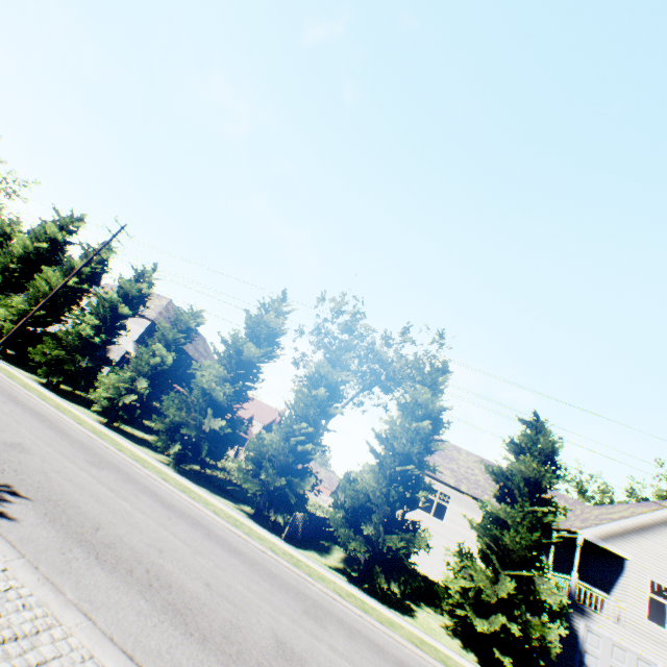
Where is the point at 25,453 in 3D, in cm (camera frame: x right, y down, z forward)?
(-756, 296, 819)

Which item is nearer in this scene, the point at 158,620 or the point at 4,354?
the point at 158,620

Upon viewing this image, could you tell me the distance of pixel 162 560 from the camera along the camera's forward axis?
663 cm

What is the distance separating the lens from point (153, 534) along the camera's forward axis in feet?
25.3

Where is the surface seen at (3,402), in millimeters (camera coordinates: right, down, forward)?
(-11629, 2443, 11758)

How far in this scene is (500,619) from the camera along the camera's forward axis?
12.4 m

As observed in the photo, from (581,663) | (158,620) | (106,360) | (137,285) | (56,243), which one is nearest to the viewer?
(158,620)

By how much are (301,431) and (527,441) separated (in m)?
11.3

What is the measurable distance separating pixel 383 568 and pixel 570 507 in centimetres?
2136

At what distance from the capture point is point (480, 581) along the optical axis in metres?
13.4

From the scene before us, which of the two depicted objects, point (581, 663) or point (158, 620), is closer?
point (158, 620)

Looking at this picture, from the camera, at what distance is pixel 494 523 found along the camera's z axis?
15.2 m

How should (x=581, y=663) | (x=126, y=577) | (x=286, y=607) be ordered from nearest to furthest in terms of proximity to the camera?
(x=126, y=577)
(x=286, y=607)
(x=581, y=663)

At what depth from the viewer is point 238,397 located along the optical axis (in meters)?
20.1

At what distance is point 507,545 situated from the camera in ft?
46.4

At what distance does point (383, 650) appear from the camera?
8617 mm

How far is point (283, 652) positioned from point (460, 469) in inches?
978

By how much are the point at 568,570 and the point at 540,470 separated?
13095mm

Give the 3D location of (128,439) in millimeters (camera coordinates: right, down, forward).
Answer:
(-11888, 6141, 19359)

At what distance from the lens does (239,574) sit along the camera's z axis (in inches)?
323

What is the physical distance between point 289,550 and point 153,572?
891 centimetres

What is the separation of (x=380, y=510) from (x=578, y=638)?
12.4m

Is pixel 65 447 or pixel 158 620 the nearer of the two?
pixel 158 620
